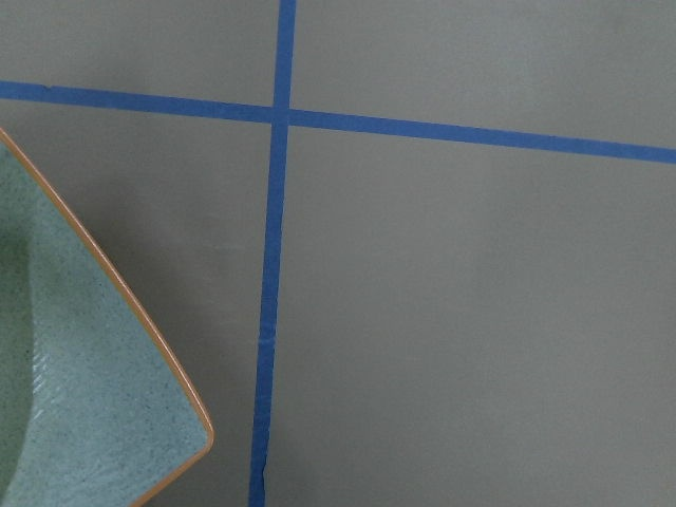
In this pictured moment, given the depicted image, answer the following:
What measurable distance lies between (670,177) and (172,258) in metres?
0.336

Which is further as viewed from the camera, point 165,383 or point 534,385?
point 534,385

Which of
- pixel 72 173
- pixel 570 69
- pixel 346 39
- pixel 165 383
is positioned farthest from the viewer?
pixel 570 69

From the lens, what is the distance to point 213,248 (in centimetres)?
29.4

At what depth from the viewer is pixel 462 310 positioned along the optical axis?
0.317 metres

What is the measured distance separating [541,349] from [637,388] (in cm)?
7.7

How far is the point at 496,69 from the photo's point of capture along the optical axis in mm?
320

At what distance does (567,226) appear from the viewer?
32.7 cm

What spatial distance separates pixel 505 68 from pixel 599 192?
0.105m

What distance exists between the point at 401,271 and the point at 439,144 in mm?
86

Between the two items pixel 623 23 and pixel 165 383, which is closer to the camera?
pixel 165 383

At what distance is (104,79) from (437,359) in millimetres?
264

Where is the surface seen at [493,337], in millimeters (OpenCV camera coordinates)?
(102, 53, 320)

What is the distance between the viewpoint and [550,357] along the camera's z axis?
1.068 feet

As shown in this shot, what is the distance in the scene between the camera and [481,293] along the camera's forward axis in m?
0.319

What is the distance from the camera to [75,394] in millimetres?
247

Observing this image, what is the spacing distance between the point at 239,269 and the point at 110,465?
0.121 m

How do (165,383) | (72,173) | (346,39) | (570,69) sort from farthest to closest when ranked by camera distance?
(570,69) → (346,39) → (72,173) → (165,383)

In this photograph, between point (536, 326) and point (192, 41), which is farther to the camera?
point (536, 326)

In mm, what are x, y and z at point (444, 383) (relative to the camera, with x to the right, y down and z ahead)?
(68, 83, 315)

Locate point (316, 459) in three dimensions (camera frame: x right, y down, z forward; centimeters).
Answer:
(-1.3, 12.6, 30.3)

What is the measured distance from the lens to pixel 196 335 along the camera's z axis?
293mm

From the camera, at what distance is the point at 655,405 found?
336 mm
